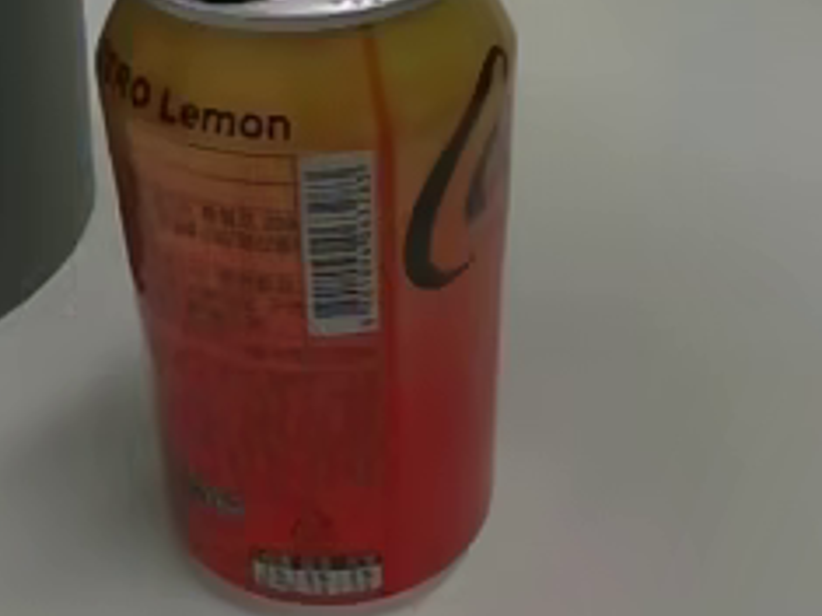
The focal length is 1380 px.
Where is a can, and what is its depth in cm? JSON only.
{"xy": [306, 138], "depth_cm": 19.2}
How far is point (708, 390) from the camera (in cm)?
31.0
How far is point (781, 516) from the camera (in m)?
0.279
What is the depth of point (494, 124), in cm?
20.9
